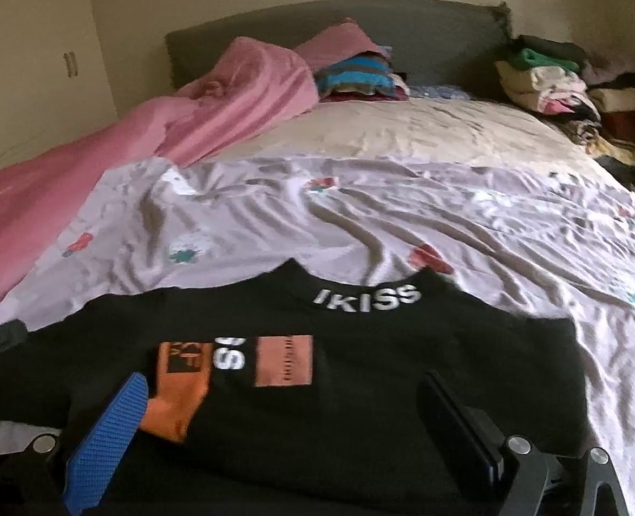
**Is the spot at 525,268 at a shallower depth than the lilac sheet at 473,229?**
yes

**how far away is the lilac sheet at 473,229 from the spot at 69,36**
It comes to 287 cm.

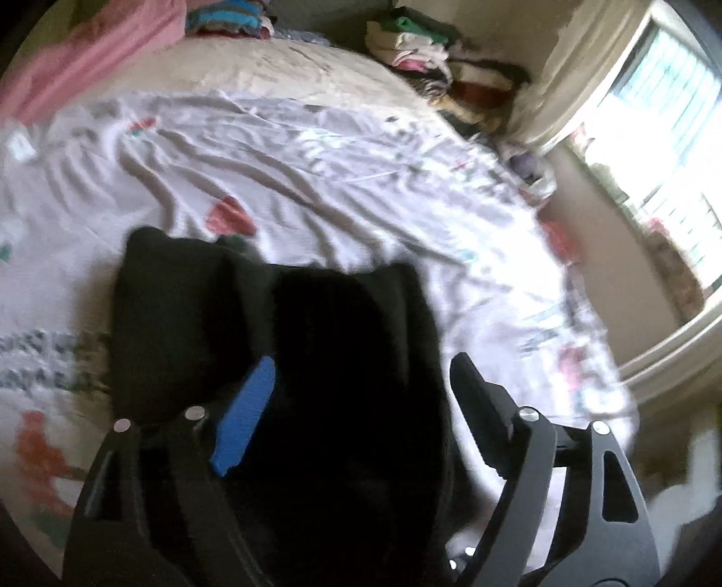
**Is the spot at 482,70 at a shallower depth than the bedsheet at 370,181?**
no

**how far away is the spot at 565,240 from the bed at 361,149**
It comes to 156 cm.

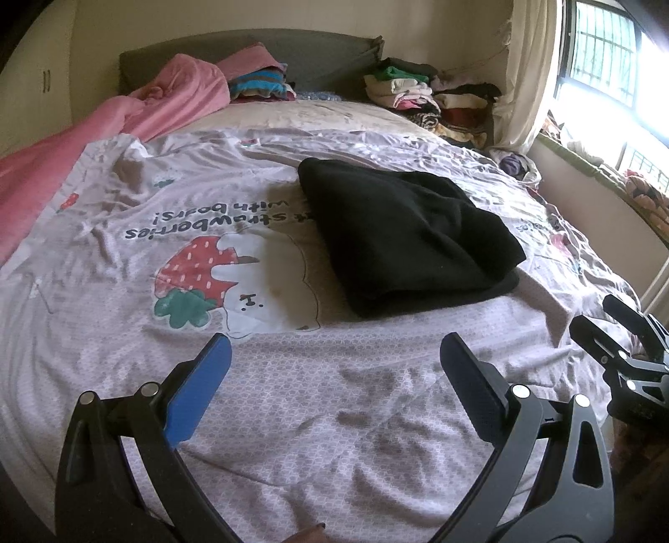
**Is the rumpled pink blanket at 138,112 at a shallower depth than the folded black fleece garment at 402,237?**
no

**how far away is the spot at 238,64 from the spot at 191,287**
It comes to 175 cm.

